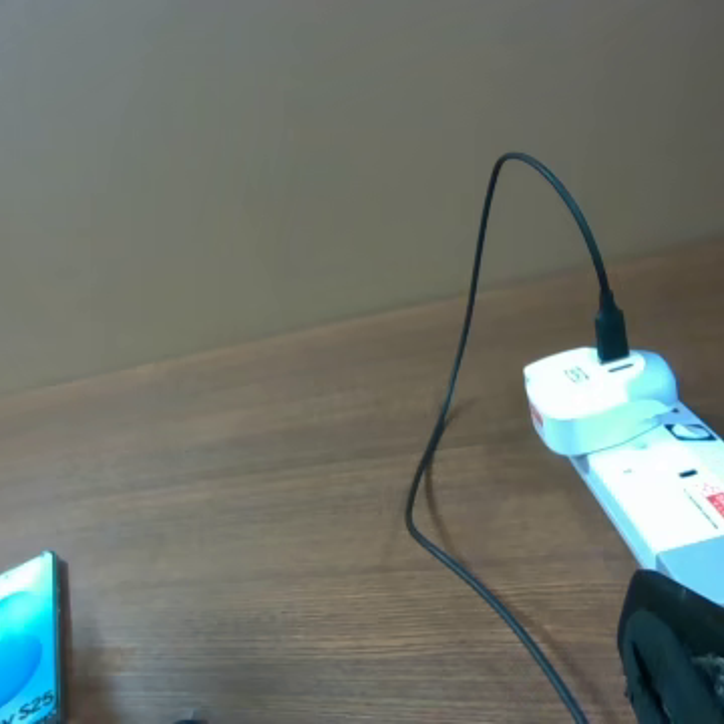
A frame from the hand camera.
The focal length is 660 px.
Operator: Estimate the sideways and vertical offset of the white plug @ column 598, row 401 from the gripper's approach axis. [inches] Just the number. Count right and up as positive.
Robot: [+5.5, -3.1]
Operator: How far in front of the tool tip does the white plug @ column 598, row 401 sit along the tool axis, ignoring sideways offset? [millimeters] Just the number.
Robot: 209
